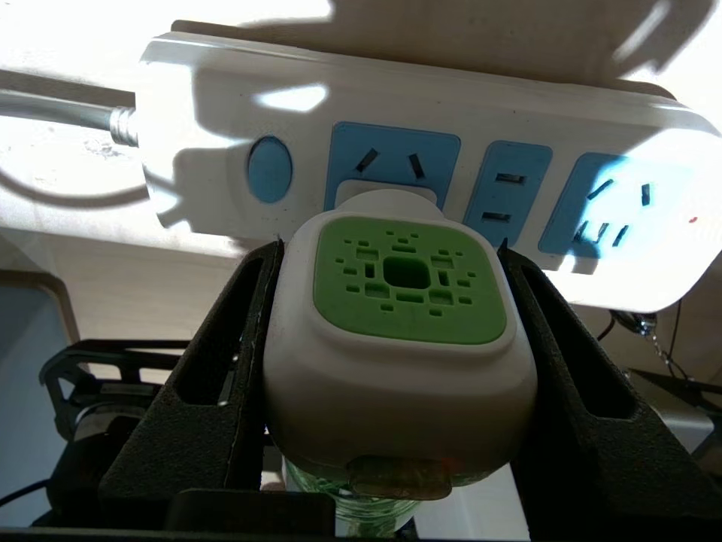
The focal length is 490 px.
**Question:** What is the depth value of the strip near (x=435, y=159), in metres? A rough figure will do. Format: JSON
**Answer:** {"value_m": 0.14}

**Question:** Could you tell me how far apart the spot at pixel (x=95, y=47) and the strip near (x=435, y=159) really are, in metres? A rough figure will do. Format: JSON
**Answer:** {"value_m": 0.11}

**Question:** Could you tell me how far apart the spot at pixel (x=693, y=404) and the spot at pixel (x=681, y=97) really are, in metres? A rough figure will do. Format: JSON
**Answer:** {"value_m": 0.37}

